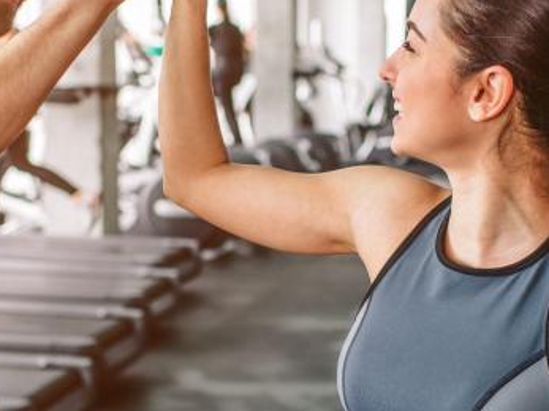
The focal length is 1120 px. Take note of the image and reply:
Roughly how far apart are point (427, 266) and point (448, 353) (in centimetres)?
11

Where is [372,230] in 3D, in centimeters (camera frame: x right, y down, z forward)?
(12, 3, 131)

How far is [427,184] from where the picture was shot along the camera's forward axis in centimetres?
137

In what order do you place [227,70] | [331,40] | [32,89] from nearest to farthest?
[32,89] → [227,70] → [331,40]

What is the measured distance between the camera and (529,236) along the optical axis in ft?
3.90

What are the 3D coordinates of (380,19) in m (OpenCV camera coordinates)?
(1.32, -2.32, 14.10)

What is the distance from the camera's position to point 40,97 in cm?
102

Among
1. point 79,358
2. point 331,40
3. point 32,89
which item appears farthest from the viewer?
point 331,40

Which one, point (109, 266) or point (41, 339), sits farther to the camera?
point (109, 266)

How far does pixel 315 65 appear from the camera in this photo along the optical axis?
11066 millimetres

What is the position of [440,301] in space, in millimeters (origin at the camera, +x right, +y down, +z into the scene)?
(174, 100, 1171)

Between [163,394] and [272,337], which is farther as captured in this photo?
[272,337]

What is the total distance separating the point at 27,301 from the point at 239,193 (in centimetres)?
373

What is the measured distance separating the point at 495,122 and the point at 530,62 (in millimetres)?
81

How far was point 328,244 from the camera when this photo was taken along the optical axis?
1391 millimetres

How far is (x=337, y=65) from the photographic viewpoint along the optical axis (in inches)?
419

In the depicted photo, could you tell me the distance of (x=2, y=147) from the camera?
3.38ft

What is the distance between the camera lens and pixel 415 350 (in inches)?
45.8

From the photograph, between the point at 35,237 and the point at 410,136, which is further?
the point at 35,237

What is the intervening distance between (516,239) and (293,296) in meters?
5.19

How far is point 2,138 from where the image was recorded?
1.01 meters

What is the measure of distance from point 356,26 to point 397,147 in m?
13.6

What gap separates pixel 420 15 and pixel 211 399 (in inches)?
131
